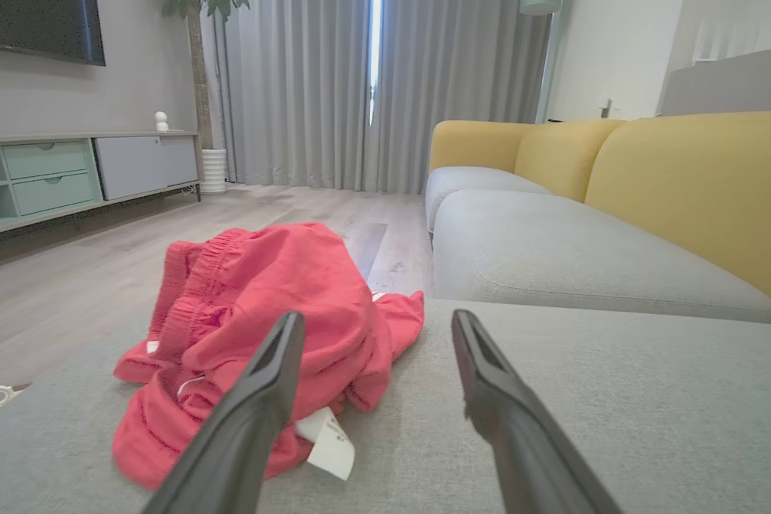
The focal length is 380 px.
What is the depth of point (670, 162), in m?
1.050
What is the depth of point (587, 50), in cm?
237.9
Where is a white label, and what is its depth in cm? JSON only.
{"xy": [333, 450], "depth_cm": 20.9}
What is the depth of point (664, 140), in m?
1.093
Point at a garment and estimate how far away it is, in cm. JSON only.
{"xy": [204, 312], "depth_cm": 23.4}
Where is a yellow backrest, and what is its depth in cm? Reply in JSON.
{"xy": [738, 182], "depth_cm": 79.9}
